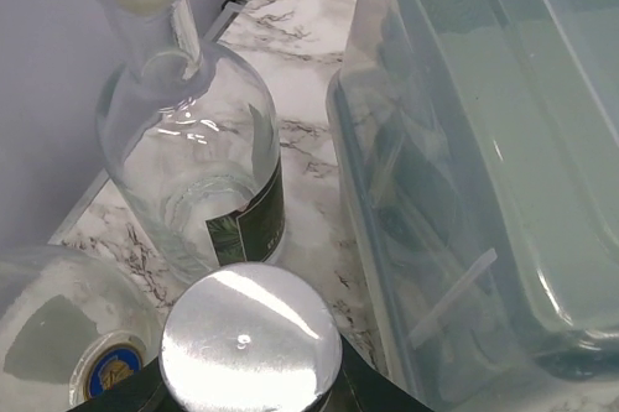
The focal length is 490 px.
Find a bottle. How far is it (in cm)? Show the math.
Location: (187, 119)
Edge pixels: (98, 132), (275, 119)
Apparent span = sqrt((275 - 98)^2 + (132 - 119)^2) = 177 px
Real span ≈ 8.7 cm
Distance = focal length * real span / apparent span = 490 * 8.7 / 177 = 24.1 cm
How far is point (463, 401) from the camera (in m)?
0.179
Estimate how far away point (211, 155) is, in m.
0.232
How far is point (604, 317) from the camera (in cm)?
11.9
